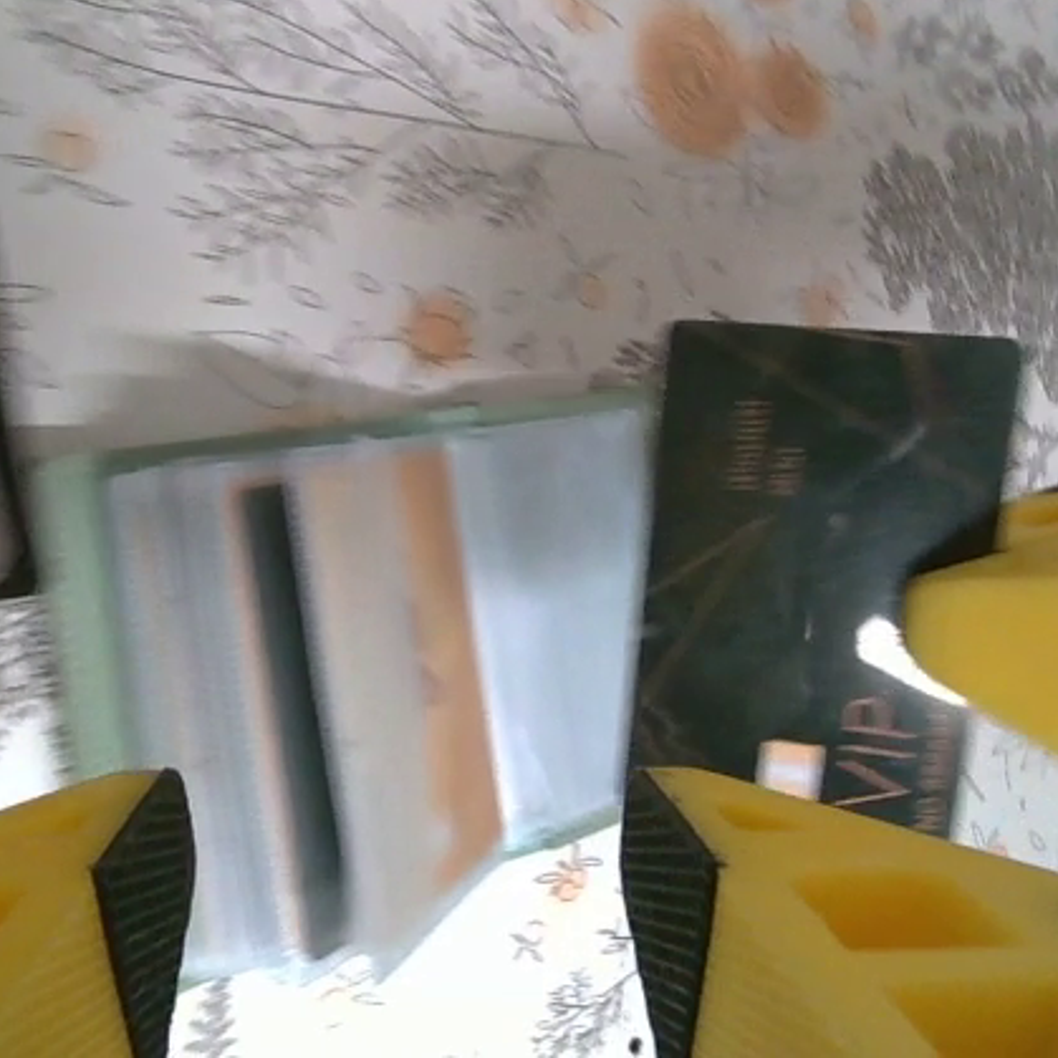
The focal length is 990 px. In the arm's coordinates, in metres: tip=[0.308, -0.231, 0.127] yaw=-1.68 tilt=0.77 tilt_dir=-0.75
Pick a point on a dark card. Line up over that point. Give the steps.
Dark card: pixel (824, 531)
Spot straight below the gripper: (130, 709)
Offset right in the image: about 0.086 m
Offset up in the image: about 0.030 m
Image right, in the arm's axes = (cos(yaw), sin(yaw)) = (cos(-1.68), sin(-1.68)) = (-0.109, -0.994)
Image up, in the arm's axes = (-sin(yaw), cos(yaw)) = (0.994, -0.109)
Move = offset right * image right + offset up * image up = 0.086 * (-0.109, -0.994) + 0.030 * (0.994, -0.109) = (0.020, -0.089) m
New position = tip + move = (0.308, -0.231) + (0.020, -0.089) = (0.328, -0.320) m
Distance to move = sqrt(0.020^2 + (-0.089)^2) = 0.091 m
Lined up before moving (within 0.02 m)? 0.091 >= 0.02, so no
